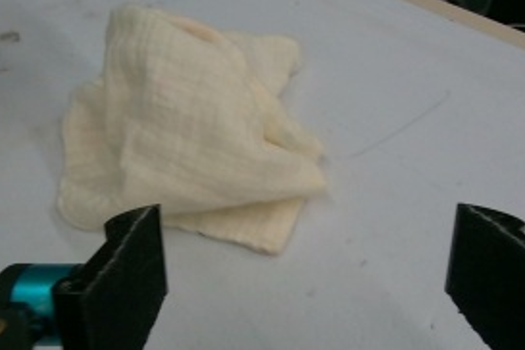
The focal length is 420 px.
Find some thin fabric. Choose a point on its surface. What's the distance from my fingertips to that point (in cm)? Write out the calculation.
Where the fingertips would meet: pixel (295, 239), depth ≈ 11.2 cm
Thin fabric: pixel (185, 141), depth ≈ 19.5 cm
Forward = object depth − fingertip depth = 19.5 − 11.2 = 8.3 cm
Right of the fingertips ≈ -4.5 cm
Down from the fingertips ≈ -4.1 cm
Total distance = √(forward² + right² + down²) = √(8.3² + (-4.5)² + (-4.1)²) = 10.3 cm
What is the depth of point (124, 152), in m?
0.201
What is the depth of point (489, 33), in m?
0.376
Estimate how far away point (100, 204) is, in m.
0.203
